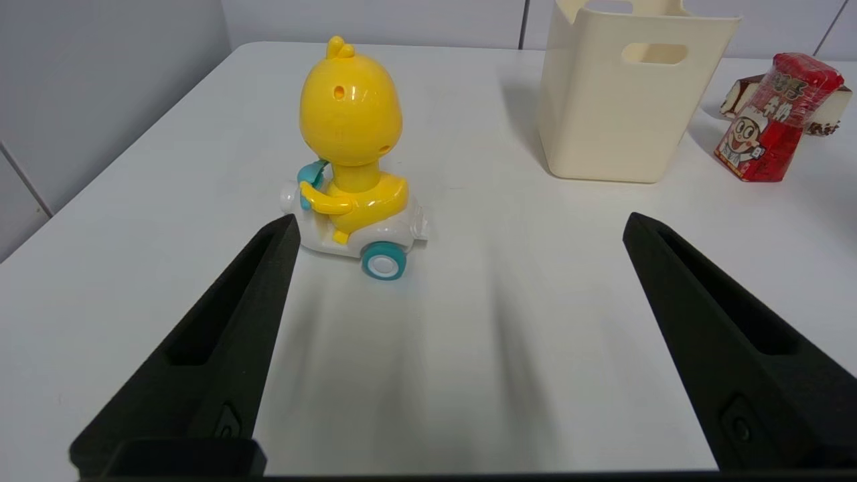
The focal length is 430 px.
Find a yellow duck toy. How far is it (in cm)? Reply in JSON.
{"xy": [349, 99], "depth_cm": 19.9}
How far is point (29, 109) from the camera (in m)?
0.284
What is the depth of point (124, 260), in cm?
26.0
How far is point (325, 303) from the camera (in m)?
0.240
